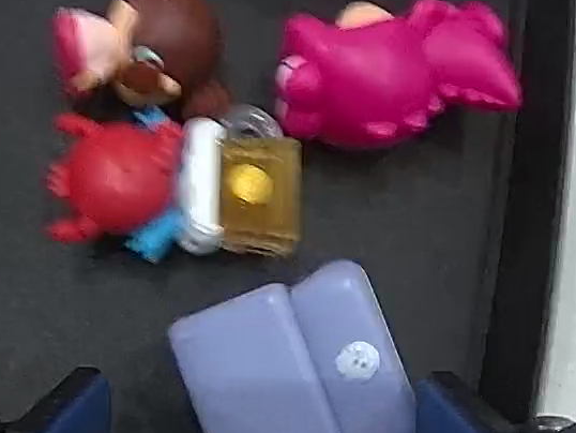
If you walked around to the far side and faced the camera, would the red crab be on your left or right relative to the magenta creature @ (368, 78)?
right
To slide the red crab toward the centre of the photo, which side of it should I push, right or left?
left
